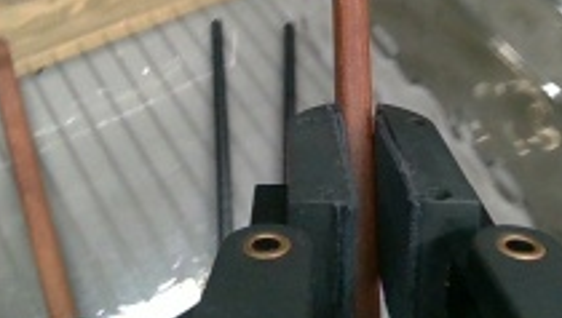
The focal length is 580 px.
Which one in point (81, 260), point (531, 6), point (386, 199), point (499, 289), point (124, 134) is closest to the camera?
point (499, 289)

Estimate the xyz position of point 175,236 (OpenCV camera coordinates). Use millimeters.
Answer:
(-34, 25, 194)

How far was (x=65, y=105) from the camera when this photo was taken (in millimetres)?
214

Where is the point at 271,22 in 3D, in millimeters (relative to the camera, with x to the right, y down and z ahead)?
(-4, -57, 241)

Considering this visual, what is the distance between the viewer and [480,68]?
0.517 feet

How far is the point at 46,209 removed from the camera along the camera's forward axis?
194mm

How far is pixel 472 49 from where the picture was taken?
15.7 cm

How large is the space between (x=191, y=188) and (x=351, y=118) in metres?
0.105

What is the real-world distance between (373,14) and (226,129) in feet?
0.219

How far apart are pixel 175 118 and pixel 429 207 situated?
0.493ft

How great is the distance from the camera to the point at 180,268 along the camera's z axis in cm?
19.0

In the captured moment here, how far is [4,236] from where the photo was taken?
0.190 m

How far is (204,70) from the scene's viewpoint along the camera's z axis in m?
0.226

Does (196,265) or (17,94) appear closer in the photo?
(196,265)

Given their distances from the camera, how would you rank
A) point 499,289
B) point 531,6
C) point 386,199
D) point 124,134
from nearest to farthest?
point 499,289 → point 386,199 → point 531,6 → point 124,134

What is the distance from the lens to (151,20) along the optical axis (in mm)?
235

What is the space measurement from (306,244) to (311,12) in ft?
0.585

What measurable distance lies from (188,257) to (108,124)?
59 millimetres

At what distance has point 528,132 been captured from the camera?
153 millimetres

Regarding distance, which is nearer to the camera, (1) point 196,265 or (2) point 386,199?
(2) point 386,199

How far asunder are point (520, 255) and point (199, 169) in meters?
0.148

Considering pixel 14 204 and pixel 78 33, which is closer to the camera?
pixel 14 204

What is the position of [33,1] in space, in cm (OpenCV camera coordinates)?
(-8.8, -5.6, 20.7)
